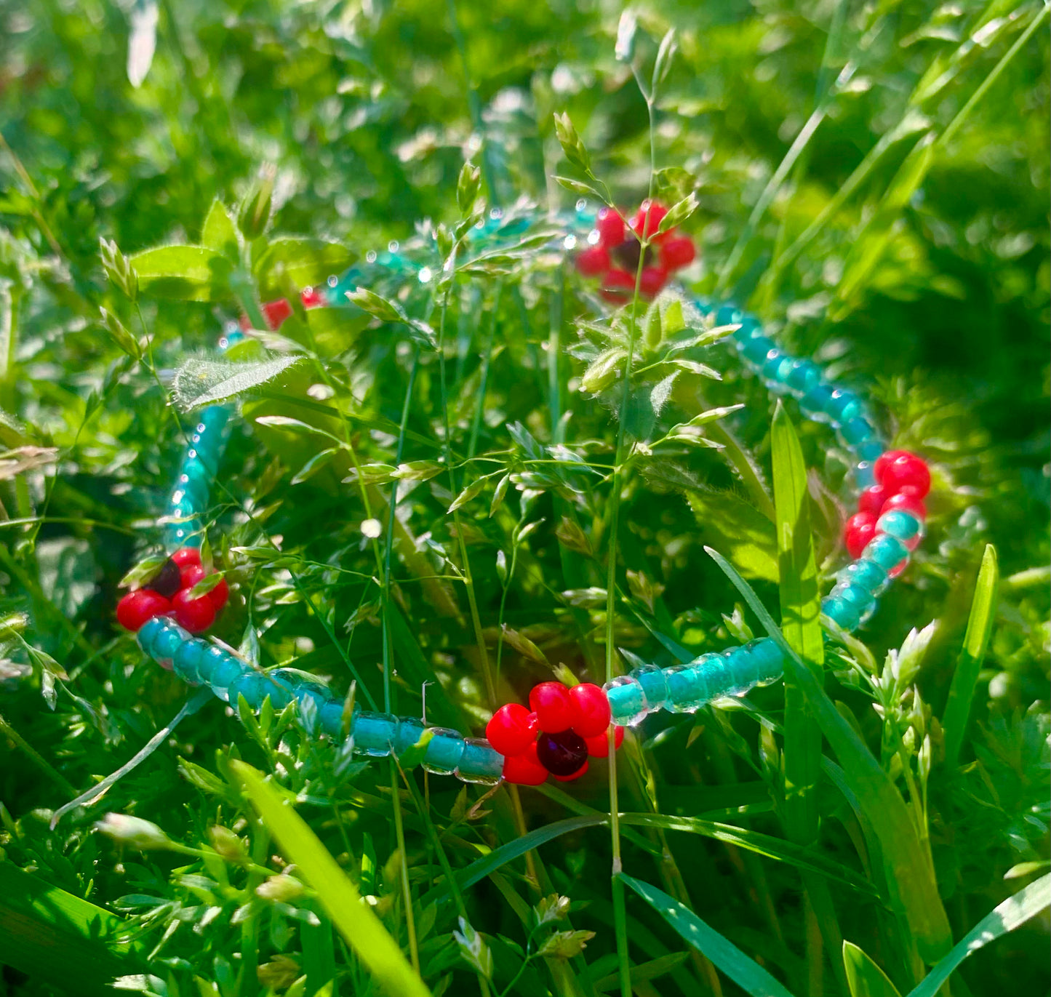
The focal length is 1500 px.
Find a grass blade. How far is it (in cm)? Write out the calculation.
Pixel: (869, 796)
Edge pixels: (708, 547), (948, 947)
Apparent size = √((948 - 708)² + (947 - 547)²) = 466 px
Real size ≈ 3.2 cm
Distance = focal length × real size / apparent size = 1500 × 3.2 / 466 = 10.3 cm
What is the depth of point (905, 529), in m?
0.127
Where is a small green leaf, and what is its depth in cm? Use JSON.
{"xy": [183, 273], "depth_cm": 13.0}
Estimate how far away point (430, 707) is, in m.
0.119
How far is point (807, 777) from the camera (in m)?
0.109
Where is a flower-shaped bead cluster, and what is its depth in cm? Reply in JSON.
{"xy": [552, 732], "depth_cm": 11.0}
